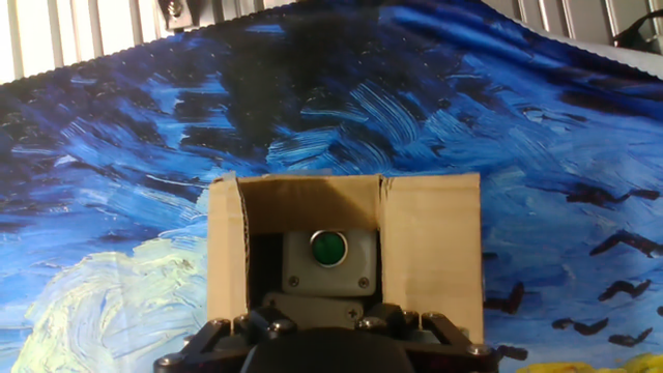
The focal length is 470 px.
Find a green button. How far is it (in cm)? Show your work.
Position in the image: (327, 242)
Edge pixels: (312, 249), (346, 249)
Apparent span = 346 - 312 = 34 px
Physical span ≈ 2.4 cm
Depth = focal length * physical span / apparent span = 470 * 2.4 / 34 = 33.2 cm
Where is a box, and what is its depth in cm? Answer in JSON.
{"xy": [420, 210], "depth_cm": 28.1}
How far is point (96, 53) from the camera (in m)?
0.446
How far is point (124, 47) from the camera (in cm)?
44.6
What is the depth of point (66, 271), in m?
0.430
